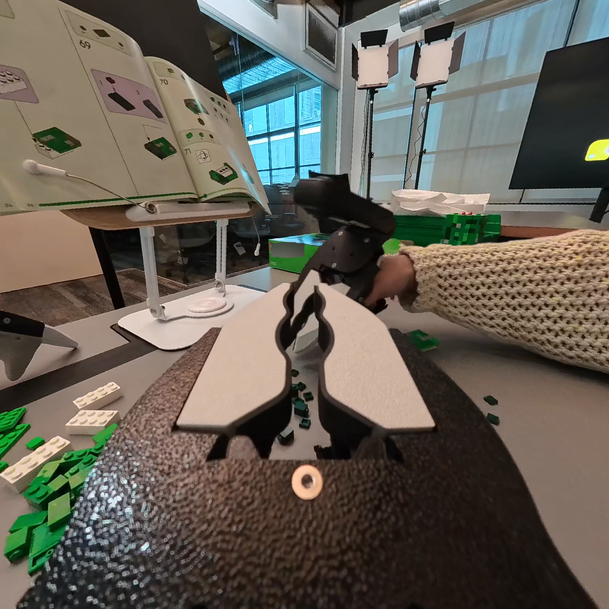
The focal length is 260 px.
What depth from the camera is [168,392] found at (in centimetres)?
7.1

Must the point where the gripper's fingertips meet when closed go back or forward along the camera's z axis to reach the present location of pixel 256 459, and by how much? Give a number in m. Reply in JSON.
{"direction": "back", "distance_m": 0.088}

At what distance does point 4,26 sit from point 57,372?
30.9cm

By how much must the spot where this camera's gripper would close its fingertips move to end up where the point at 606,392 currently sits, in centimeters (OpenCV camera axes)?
(29.0, 9.4, 10.1)

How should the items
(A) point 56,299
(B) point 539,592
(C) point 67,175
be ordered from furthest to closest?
(A) point 56,299 → (C) point 67,175 → (B) point 539,592

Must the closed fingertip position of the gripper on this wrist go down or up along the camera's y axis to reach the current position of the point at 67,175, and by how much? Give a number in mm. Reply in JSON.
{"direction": "up", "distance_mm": 103}

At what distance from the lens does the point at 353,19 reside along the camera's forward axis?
356.8 cm

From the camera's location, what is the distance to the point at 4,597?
0.396 feet

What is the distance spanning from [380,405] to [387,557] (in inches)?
1.24

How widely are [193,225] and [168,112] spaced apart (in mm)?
2715

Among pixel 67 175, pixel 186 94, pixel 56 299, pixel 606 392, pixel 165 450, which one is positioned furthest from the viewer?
pixel 56 299

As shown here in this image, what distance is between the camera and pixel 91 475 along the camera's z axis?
5.4 cm

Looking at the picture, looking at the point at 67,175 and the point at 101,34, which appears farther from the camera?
the point at 101,34

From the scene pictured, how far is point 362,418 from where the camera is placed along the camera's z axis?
0.214 feet

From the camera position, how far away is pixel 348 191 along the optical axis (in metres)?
0.228

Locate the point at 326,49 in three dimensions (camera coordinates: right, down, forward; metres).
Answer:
(0.304, -3.456, 3.469)

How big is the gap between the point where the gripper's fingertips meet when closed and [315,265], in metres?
0.163

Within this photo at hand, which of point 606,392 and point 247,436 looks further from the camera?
point 606,392

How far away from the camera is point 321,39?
334.9 centimetres

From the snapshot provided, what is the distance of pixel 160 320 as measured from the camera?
1.289ft

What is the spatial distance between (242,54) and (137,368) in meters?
5.113

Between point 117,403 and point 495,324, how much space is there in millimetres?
391

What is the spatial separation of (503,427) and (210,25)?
5.064m

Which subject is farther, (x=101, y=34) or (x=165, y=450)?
(x=101, y=34)

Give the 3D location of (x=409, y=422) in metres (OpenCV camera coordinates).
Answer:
(0.026, 0.030, 0.064)

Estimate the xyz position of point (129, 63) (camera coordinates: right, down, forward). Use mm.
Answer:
(-190, -262, 278)

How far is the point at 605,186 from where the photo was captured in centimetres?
199.9
